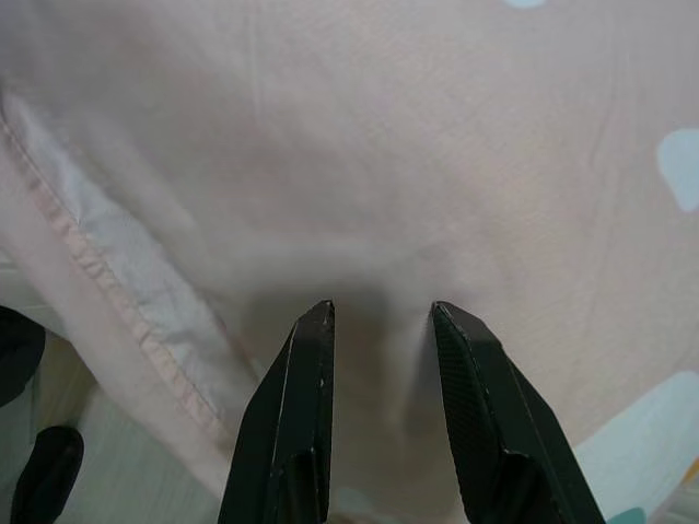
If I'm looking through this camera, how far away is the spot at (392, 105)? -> 9.5 centimetres
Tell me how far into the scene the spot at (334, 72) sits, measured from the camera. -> 9.5 centimetres
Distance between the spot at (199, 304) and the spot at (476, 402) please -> 9.3 centimetres
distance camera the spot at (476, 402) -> 7.8 centimetres
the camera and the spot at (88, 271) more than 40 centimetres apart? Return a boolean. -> false
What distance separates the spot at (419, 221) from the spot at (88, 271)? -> 11.0 centimetres
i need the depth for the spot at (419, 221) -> 10.7 centimetres
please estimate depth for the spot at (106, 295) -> 14.9 centimetres
